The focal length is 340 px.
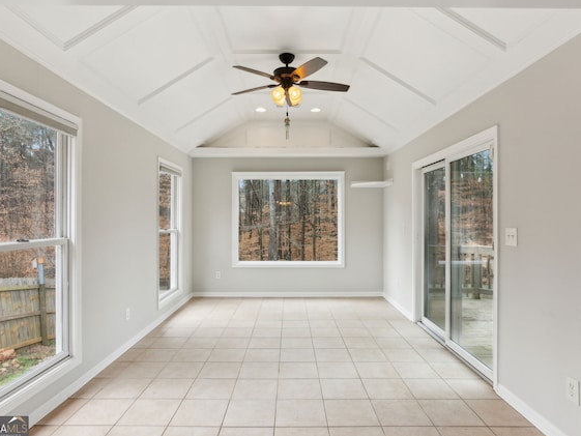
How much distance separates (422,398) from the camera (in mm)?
2567

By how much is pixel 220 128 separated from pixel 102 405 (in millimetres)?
3914

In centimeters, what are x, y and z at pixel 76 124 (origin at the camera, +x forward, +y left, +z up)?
(265, 164, 71)

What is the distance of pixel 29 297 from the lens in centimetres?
229

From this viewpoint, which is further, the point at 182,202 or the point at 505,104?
the point at 182,202

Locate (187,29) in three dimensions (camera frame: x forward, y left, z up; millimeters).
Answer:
(2798, 833, 1534)

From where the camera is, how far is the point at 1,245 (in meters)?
2.02

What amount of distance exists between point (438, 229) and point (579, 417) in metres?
2.27

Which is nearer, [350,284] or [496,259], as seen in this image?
[496,259]

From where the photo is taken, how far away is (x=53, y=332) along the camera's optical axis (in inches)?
99.4

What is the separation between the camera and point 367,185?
5583 mm

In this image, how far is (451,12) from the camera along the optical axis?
229 centimetres

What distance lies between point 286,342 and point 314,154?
10.2 feet

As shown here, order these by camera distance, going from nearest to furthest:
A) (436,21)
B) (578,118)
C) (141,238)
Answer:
1. (578,118)
2. (436,21)
3. (141,238)

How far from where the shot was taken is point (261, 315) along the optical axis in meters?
4.77

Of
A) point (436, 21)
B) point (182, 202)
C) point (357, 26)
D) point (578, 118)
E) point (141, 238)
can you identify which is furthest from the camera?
point (182, 202)

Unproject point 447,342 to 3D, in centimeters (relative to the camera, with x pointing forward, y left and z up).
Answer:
(353, -163, -128)

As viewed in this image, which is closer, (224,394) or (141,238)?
(224,394)

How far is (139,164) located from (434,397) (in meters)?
3.56

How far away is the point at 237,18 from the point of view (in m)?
2.79

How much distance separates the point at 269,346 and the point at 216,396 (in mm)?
1060

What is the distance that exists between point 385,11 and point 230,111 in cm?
273

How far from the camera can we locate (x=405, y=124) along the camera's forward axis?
13.8ft
